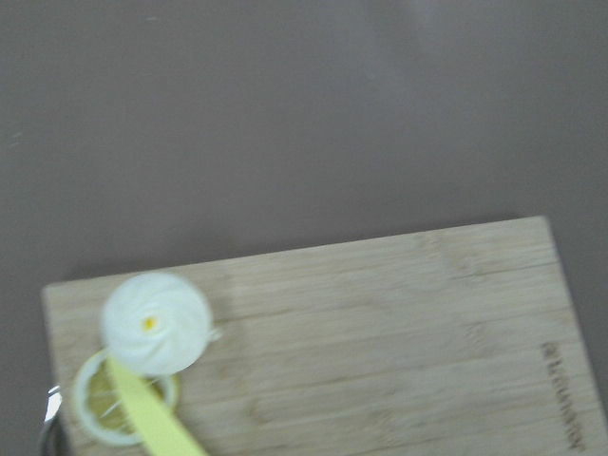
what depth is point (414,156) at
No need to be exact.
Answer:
32 cm
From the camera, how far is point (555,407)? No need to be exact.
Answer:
26 cm
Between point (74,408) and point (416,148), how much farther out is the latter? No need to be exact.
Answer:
9 cm
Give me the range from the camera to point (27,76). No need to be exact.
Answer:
32 cm
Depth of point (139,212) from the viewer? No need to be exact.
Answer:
31 cm
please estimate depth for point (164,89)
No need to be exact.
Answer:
32 cm
